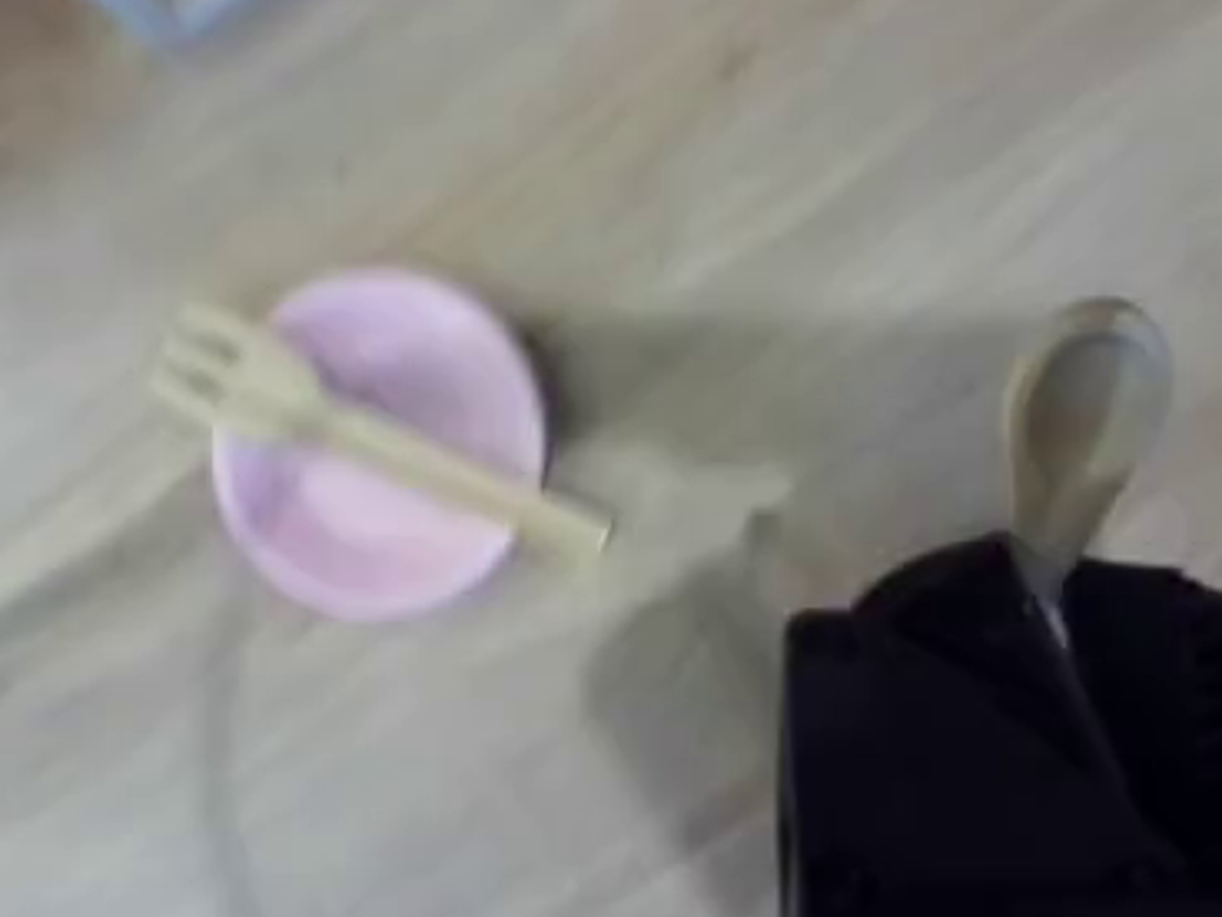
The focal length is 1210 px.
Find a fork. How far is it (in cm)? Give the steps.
Pixel: (373, 446)
Endpoints: (164, 349), (609, 516)
Size in pixels = √((609 - 164)² + (516 - 349)²) = 475 px
Actual size ≈ 11.7 cm
Depth = focal length × actual size / size in pixels = 1210 × 11.7 / 475 = 29.8 cm
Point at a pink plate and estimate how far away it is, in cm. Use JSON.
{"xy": [373, 526], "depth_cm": 29.7}
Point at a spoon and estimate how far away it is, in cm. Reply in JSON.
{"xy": [1084, 446], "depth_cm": 20.0}
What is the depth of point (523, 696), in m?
0.302
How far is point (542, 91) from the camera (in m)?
0.302
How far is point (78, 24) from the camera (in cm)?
29.9
